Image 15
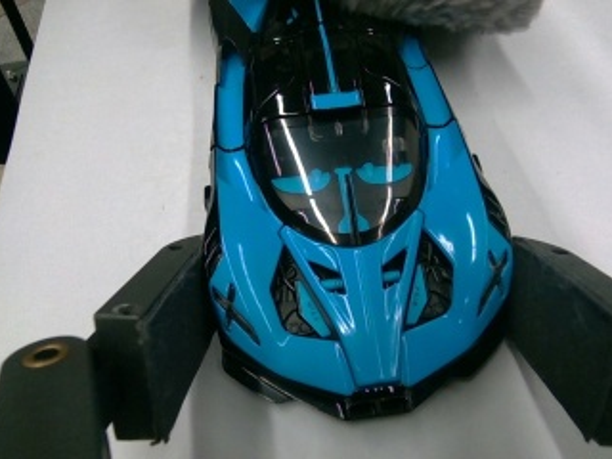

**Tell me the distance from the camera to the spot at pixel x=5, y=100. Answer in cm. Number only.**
38.5

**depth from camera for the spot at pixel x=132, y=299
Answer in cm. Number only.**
6.5

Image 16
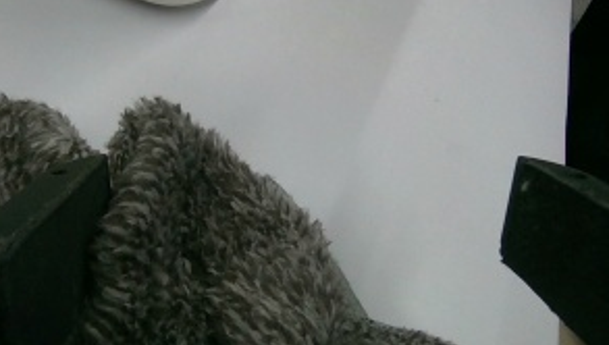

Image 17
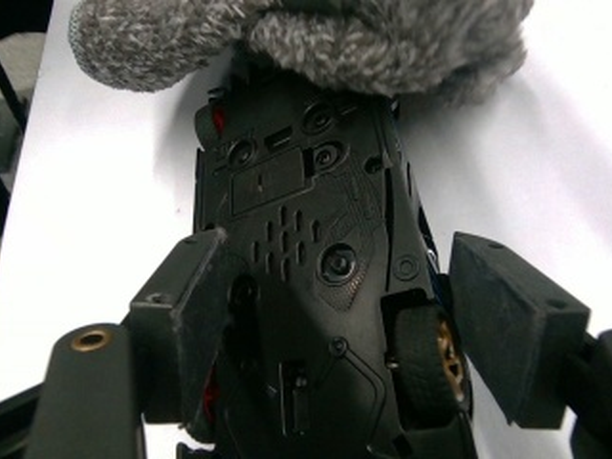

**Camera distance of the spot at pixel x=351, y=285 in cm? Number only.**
8.3

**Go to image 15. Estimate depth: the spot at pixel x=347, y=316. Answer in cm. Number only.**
7.7

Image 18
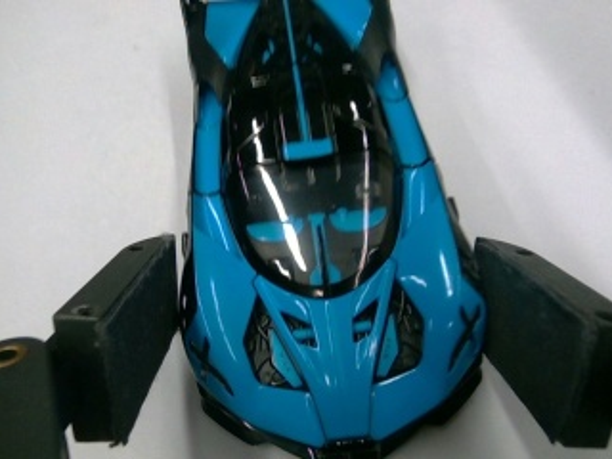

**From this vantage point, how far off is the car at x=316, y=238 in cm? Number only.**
8.3

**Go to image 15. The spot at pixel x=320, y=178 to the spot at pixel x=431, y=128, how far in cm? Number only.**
2.9

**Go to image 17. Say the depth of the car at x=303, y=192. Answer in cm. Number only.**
10.0

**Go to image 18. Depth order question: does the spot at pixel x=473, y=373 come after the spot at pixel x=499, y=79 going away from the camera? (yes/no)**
no

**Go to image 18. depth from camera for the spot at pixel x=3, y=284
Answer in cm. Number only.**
12.5

